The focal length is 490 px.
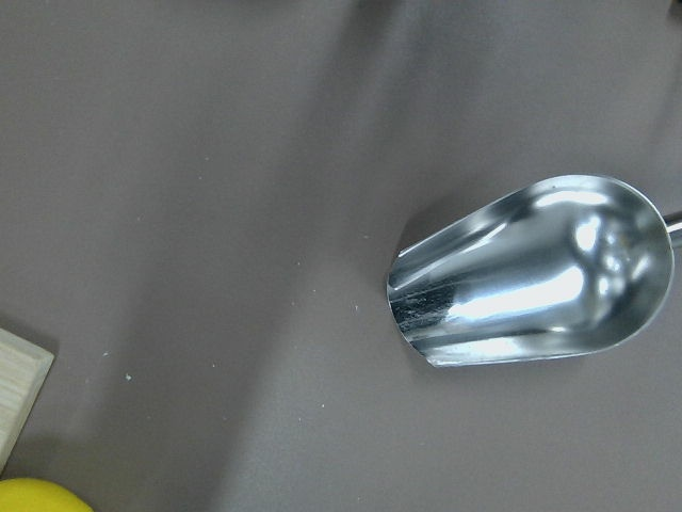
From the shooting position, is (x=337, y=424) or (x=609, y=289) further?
(x=337, y=424)

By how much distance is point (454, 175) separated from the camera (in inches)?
11.54

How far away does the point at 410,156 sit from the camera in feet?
0.960

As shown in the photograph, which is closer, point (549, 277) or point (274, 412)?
point (549, 277)

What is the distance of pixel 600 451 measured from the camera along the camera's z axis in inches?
11.80

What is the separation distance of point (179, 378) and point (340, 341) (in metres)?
0.099

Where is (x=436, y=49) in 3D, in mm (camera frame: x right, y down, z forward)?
(55, -121, 291)

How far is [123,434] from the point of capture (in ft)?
0.970

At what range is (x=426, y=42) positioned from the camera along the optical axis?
291 mm

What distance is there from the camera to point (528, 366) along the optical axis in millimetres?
298

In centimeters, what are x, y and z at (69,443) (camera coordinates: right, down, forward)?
(-16.4, 11.3, 29.5)

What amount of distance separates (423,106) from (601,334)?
0.166 meters

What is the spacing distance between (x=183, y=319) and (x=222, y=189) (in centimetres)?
8.1

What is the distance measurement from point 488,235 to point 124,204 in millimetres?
213

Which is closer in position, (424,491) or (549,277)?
(549,277)

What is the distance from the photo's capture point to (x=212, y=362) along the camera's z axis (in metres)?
0.295

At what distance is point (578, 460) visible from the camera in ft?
0.984

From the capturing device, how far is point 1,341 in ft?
0.921

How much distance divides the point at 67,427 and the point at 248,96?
225 millimetres

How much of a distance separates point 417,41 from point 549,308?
173 millimetres

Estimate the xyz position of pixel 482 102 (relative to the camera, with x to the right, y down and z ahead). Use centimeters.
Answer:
(8.3, -9.0, 29.2)
